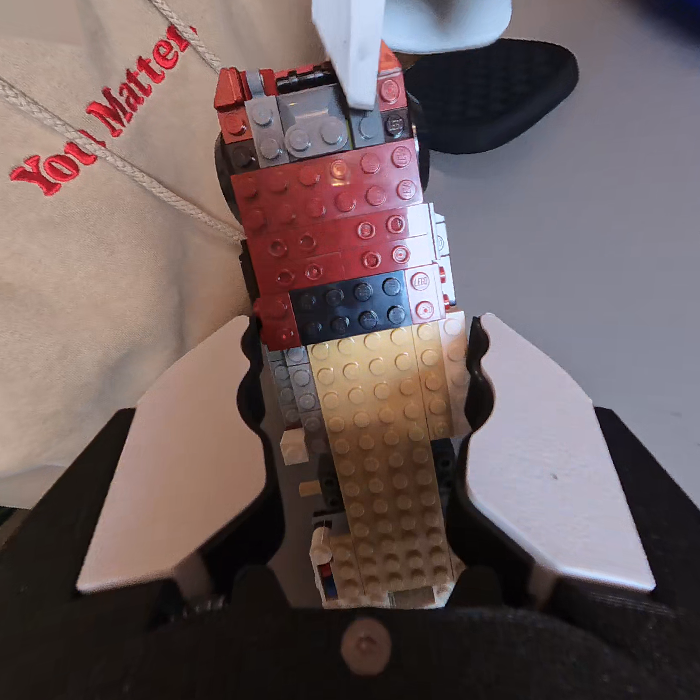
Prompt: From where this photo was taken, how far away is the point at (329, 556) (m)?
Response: ~0.137 m

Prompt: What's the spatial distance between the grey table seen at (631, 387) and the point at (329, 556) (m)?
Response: ~0.146 m

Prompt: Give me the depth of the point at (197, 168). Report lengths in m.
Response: ~0.250 m

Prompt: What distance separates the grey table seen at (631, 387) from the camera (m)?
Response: ~0.183 m

